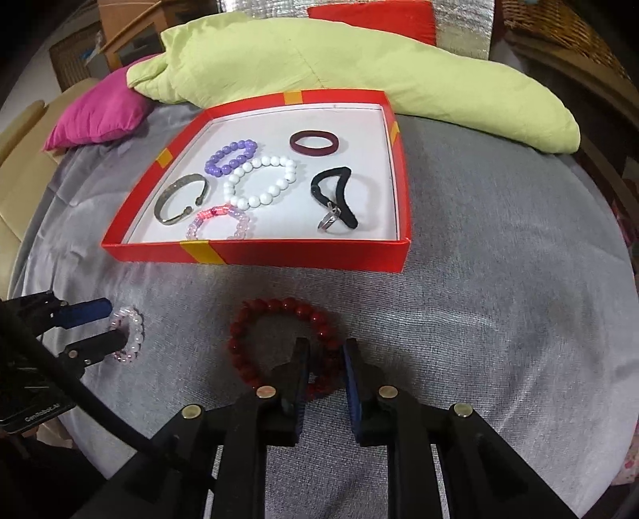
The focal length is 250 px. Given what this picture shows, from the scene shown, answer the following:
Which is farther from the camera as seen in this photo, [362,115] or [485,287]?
[362,115]

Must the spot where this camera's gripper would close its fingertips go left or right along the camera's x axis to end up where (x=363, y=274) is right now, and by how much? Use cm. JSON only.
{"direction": "right", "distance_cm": 2.3}

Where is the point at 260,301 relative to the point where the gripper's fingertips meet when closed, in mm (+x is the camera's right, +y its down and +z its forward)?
(-39, -24, 14)

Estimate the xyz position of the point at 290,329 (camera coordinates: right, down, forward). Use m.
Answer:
(-0.019, 0.027, 0.136)

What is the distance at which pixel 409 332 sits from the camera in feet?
0.42

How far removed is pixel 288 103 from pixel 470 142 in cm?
24.8

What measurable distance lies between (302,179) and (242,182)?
5.6 centimetres

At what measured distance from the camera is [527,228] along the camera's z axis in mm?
160

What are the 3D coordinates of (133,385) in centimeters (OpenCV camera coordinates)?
(-13.7, 7.5, 12.5)

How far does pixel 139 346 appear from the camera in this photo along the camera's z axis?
0.14m

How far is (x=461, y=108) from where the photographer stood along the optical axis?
0.22 meters

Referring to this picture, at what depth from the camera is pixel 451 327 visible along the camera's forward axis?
5.00 inches

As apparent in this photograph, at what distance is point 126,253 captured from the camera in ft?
0.54

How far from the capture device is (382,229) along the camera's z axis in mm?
160

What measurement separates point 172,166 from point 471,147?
369 mm

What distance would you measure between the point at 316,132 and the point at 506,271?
219mm

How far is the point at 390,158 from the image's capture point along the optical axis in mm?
198

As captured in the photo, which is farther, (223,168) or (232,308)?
(223,168)

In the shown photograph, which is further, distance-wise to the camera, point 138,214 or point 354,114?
point 354,114

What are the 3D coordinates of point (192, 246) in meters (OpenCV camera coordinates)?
(-0.085, -0.023, 0.142)

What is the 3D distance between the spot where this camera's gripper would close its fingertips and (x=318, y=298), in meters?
0.03

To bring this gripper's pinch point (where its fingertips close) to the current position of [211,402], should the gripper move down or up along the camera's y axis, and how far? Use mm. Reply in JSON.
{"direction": "down", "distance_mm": 34}

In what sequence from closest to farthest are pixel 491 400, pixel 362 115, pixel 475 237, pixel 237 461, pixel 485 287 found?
1. pixel 237 461
2. pixel 491 400
3. pixel 485 287
4. pixel 475 237
5. pixel 362 115

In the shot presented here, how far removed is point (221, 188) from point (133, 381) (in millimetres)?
180

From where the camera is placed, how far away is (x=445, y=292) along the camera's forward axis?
13.8 centimetres

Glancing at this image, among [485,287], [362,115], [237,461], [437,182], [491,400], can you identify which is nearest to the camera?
[237,461]

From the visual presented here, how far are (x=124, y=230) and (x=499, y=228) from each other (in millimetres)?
352
